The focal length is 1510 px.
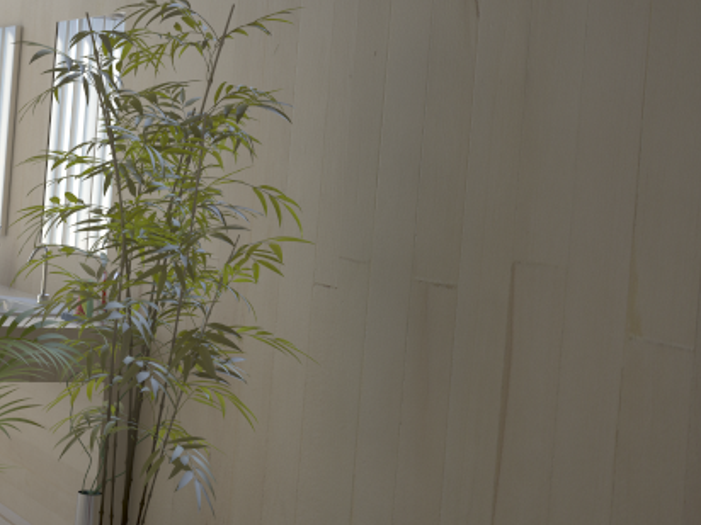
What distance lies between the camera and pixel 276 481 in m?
4.20

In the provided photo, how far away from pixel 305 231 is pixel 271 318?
0.96 ft

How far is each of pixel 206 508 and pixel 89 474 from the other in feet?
1.95

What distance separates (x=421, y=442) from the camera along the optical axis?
365cm

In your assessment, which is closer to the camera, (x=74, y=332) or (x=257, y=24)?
(x=257, y=24)

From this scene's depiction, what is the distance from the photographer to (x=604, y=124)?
3.15 meters

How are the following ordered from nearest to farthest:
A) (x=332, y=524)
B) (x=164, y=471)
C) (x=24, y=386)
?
(x=332, y=524), (x=164, y=471), (x=24, y=386)

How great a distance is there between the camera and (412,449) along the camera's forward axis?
12.0 feet

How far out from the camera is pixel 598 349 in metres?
3.15

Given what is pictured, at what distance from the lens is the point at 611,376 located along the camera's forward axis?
10.2 ft

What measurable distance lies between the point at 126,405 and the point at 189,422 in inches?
14.4

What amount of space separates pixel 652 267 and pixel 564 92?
0.45 meters

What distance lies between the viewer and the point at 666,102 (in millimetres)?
3013

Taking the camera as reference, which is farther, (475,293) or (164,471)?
(164,471)

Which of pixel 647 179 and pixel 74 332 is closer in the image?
pixel 647 179

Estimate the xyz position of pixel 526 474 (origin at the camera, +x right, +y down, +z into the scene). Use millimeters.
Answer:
(370, 452, 3324)

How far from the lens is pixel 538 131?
10.9 ft

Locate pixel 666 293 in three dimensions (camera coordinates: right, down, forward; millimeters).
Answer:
(601, 56, 3001)

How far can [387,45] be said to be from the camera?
3.82 m

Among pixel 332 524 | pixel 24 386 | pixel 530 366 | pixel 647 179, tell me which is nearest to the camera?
pixel 647 179

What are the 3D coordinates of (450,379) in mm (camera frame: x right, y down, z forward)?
(225, 269, 3559)

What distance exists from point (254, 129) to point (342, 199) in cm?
53

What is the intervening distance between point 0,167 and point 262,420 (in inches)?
92.5
